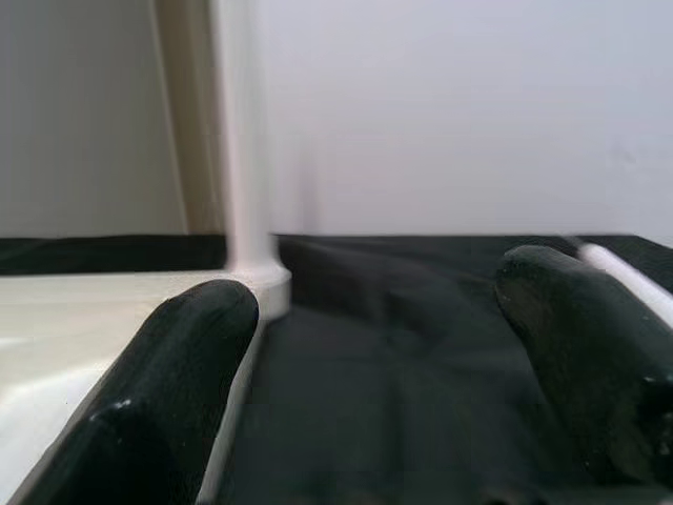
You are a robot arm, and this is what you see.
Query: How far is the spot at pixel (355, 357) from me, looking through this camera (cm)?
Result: 34.1 centimetres
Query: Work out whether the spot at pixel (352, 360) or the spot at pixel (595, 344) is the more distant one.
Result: the spot at pixel (352, 360)
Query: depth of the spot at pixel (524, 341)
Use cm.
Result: 9.2 centimetres
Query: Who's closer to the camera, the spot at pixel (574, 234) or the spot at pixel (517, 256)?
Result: the spot at pixel (517, 256)
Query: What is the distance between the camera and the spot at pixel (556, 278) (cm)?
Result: 8.2 centimetres
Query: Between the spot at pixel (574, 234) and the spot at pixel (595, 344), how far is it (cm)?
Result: 62.5 centimetres
